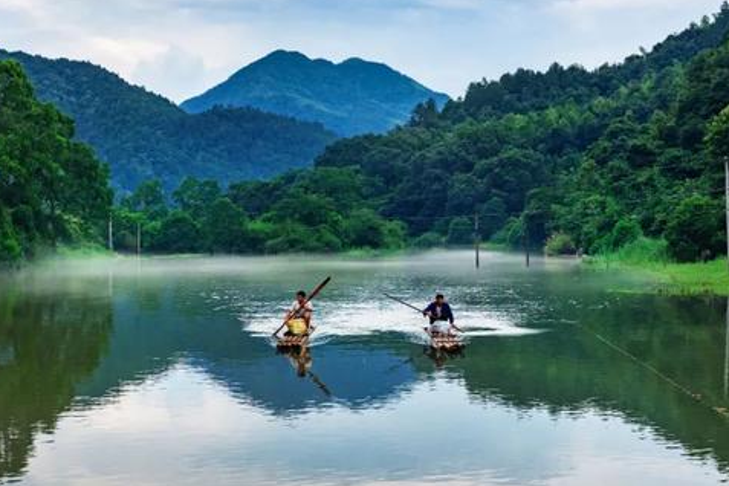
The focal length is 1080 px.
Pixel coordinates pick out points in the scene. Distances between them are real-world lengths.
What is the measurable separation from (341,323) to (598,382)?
1592cm

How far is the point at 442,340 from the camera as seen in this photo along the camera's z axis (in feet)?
100

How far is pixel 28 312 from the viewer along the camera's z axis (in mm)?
43016

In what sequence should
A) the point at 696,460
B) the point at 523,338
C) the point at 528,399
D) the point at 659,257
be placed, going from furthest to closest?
the point at 659,257, the point at 523,338, the point at 528,399, the point at 696,460

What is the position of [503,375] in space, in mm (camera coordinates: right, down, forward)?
(3247, 3095, 25630)

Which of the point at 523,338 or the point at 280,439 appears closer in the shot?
the point at 280,439

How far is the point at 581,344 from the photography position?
31684mm

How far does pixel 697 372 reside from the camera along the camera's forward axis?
85.0 feet

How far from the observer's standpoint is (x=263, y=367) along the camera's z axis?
27075 mm

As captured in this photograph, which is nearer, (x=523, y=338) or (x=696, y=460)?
(x=696, y=460)

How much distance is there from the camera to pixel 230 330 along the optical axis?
36094 millimetres

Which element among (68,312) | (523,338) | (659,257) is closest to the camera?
(523,338)

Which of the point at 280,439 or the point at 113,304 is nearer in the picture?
the point at 280,439

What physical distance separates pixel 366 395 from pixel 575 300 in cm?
2806

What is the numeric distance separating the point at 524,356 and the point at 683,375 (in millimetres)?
4620

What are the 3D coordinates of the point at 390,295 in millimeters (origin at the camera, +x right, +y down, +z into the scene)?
(1223, 2504, 51596)

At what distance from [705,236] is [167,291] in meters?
32.4

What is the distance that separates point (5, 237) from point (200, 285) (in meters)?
19.4

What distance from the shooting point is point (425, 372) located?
1042 inches

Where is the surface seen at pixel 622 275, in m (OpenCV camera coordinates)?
(16.04, 2.04, 68.47)

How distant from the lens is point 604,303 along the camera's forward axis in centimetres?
4683

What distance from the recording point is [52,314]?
42431mm

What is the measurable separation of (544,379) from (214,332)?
46.1 ft
